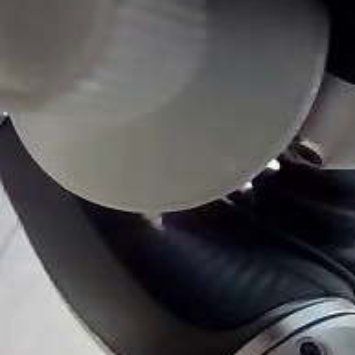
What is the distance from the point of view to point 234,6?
7.1 cm

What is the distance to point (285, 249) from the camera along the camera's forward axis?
143mm

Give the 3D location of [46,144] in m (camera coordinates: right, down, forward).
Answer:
(-0.020, -0.005, 0.087)

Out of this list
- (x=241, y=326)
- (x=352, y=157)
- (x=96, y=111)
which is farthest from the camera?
(x=241, y=326)

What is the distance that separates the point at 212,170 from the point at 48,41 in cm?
3.1

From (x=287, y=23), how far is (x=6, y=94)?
0.04 meters

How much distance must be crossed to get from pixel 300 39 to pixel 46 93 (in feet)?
0.10

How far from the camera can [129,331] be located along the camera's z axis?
13.6 centimetres

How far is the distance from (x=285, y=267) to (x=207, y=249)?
0.057ft

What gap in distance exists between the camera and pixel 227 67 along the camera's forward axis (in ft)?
0.24

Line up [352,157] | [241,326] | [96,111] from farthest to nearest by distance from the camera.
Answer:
[241,326], [352,157], [96,111]

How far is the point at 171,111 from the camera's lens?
79 millimetres

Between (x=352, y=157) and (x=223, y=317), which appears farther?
(x=223, y=317)

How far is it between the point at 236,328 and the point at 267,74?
0.233ft

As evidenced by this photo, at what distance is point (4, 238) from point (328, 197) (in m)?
0.93

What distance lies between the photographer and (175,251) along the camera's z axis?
135 millimetres

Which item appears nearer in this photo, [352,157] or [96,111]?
[96,111]

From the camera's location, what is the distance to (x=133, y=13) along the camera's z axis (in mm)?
63

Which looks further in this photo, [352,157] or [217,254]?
[217,254]

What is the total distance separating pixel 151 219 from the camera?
0.450ft

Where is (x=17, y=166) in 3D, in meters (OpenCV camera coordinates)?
(-0.038, -0.002, 0.134)

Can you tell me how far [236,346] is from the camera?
12.9 centimetres

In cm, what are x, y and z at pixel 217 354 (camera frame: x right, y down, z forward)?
(0.7, 3.6, 12.9)
